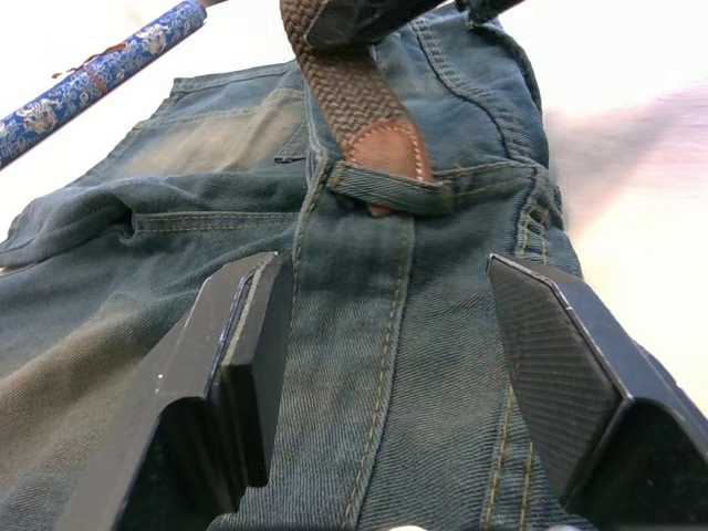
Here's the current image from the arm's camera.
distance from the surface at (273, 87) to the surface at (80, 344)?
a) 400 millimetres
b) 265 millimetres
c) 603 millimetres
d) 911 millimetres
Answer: b) 265 millimetres
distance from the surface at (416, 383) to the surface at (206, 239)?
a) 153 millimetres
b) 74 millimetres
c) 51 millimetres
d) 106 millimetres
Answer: a) 153 millimetres
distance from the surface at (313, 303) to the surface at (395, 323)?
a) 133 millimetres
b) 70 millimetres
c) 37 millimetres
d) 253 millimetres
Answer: c) 37 millimetres
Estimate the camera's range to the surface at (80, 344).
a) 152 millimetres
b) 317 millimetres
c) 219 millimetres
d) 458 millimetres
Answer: c) 219 millimetres
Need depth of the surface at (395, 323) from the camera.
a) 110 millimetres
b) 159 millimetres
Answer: b) 159 millimetres
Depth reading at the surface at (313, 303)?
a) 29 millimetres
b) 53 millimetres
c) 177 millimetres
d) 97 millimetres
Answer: c) 177 millimetres
